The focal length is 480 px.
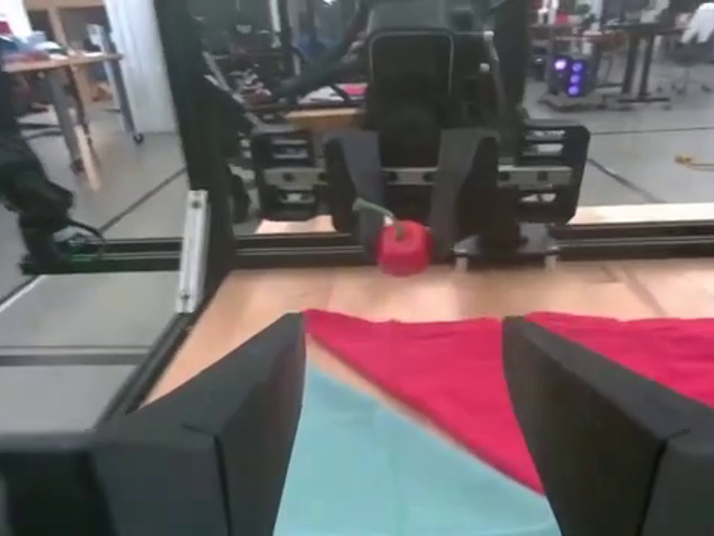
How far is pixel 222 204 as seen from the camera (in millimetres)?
597

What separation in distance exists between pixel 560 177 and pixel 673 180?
386.1cm

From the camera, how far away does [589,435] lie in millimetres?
73

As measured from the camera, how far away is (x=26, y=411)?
162.9cm

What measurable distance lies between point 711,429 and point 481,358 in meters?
0.376

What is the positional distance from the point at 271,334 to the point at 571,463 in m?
0.057

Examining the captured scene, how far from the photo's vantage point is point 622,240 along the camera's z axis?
1.996ft

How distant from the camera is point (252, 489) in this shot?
7.3 cm

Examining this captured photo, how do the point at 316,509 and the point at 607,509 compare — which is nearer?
the point at 607,509

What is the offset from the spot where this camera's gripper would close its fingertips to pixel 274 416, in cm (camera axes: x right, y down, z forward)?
(-2.5, 0.8, -2.7)

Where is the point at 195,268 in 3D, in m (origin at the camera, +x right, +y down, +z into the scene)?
(-0.187, 0.001, 0.557)

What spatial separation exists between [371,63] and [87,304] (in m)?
2.433

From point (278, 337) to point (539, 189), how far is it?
0.230 m

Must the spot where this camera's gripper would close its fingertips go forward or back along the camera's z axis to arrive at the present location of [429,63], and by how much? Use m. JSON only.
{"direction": "forward", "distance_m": 0.155}

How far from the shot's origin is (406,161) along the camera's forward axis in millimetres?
286

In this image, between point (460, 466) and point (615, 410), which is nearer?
point (615, 410)

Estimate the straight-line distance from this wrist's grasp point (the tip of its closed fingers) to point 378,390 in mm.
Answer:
307

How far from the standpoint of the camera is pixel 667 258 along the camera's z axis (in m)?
0.587

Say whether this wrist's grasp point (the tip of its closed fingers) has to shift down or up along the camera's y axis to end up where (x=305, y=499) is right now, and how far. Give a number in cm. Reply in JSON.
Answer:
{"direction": "down", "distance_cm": 13.0}

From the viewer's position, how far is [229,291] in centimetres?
58.2

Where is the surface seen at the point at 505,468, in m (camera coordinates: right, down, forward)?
(0.098, 0.133, 0.320)

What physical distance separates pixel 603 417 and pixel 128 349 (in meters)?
2.110

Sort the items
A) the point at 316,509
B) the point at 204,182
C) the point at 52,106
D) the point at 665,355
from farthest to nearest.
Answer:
the point at 52,106 > the point at 204,182 > the point at 665,355 > the point at 316,509

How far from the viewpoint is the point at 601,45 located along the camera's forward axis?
16.183 ft

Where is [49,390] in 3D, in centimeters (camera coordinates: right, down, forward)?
(-110.5, 44.2, 172.2)

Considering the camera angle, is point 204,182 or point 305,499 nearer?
point 305,499

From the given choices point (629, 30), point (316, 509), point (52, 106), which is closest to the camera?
point (316, 509)
